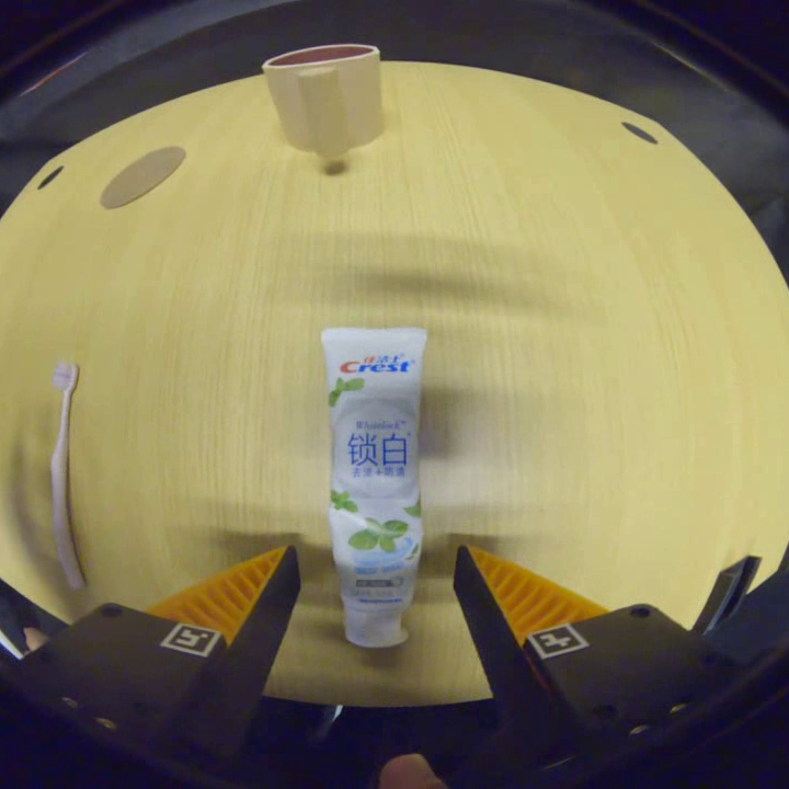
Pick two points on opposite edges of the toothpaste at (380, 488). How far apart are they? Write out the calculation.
Real size ≈ 3.4 cm
Edges: (331, 488), (419, 488)
Apparent size = 419 - 331 = 88 px
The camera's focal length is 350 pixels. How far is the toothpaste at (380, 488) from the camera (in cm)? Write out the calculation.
Depth = focal length · real size / apparent size = 350 · 3.4 / 88 = 13.5 cm
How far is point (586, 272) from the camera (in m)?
0.17
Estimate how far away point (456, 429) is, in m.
0.16
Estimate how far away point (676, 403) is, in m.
0.15
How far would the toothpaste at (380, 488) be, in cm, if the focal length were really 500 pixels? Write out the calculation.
Depth = focal length · real size / apparent size = 500 · 3.4 / 88 = 19.3 cm
